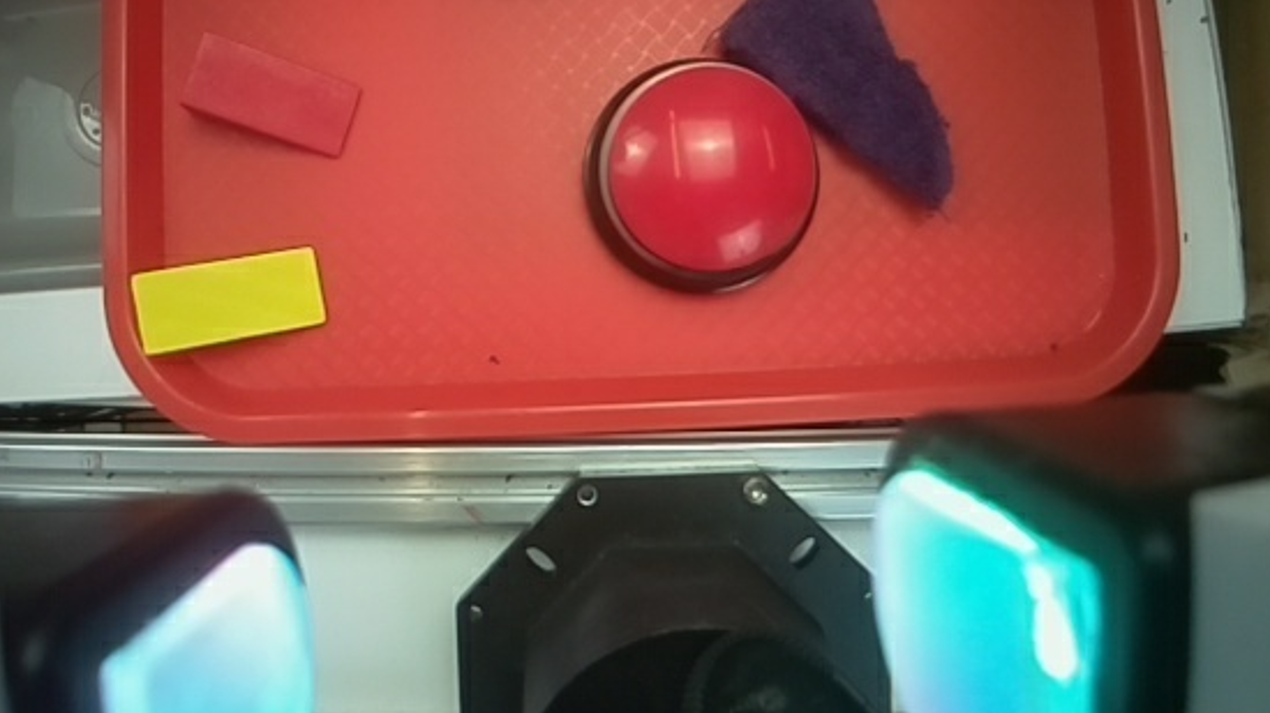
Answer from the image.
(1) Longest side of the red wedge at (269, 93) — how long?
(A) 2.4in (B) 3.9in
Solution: (A) 2.4in
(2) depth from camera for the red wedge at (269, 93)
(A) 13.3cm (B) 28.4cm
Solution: (B) 28.4cm
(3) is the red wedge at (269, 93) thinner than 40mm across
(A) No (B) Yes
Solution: (B) Yes
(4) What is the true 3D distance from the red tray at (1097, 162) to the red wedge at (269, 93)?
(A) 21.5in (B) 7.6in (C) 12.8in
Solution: (C) 12.8in
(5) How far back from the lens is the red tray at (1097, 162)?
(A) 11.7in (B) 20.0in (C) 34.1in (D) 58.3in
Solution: (A) 11.7in
